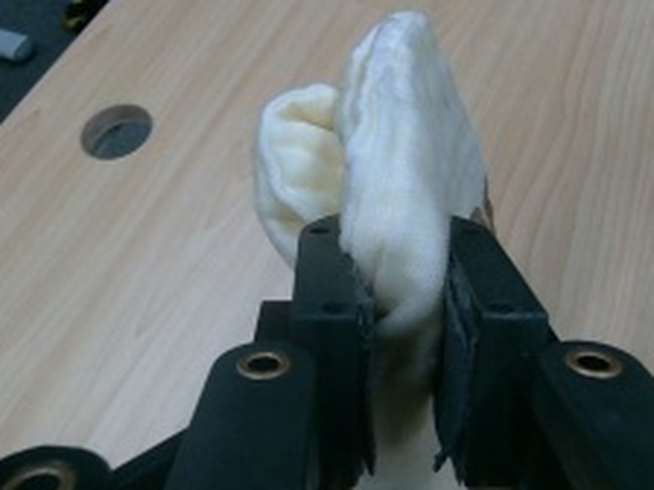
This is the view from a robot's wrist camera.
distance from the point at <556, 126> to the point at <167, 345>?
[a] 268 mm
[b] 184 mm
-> a
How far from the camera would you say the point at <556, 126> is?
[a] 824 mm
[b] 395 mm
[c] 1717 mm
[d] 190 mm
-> b
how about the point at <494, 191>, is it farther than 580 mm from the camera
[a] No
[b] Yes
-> a
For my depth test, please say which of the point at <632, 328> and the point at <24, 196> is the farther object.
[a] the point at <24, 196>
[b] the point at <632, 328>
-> a
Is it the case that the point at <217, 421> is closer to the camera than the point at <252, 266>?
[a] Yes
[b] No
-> a
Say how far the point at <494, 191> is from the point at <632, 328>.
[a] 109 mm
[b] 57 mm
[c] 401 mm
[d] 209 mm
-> a
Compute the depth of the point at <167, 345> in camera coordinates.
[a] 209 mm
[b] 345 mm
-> b
